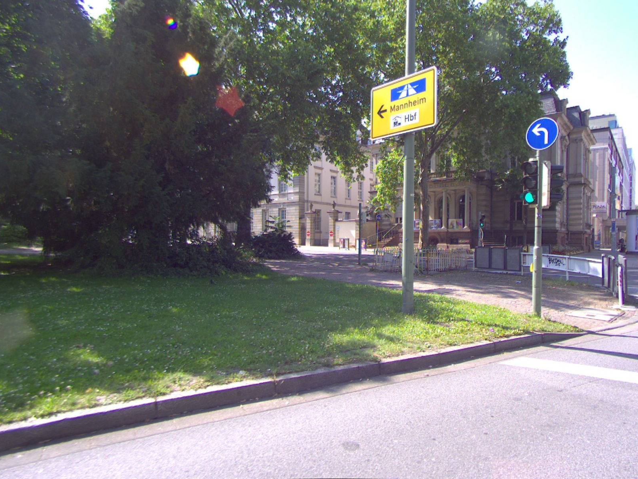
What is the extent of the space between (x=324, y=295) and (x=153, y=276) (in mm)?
5064

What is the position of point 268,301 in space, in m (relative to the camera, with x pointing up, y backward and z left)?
(-1.19, -7.93, 1.01)

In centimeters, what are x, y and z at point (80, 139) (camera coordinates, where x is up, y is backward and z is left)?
(237, -1003, 587)

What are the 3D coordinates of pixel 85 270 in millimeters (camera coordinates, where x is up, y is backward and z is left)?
(-800, -10945, 6280)

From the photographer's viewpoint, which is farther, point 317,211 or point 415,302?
point 317,211

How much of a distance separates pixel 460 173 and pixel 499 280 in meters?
24.2

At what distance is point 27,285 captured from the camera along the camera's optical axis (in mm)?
8967

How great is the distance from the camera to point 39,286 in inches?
353

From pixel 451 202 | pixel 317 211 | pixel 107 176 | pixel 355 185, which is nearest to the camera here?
pixel 107 176

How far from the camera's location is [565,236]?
3851 centimetres

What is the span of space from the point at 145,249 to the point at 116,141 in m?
3.03

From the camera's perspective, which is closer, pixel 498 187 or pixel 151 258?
pixel 151 258

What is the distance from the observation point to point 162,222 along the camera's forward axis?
12.8 m

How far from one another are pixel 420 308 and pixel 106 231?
860 cm

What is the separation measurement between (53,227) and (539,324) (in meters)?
14.8

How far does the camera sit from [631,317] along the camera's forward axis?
26.4 ft

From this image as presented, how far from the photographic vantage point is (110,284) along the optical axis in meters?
9.39

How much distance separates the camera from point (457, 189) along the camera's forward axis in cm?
3787

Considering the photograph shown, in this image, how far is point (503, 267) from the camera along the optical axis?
1593 centimetres

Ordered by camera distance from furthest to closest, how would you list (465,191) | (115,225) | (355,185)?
(355,185) → (465,191) → (115,225)

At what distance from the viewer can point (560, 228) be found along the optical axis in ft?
122

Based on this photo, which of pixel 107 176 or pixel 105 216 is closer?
pixel 107 176

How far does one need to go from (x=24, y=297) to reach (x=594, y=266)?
575 inches
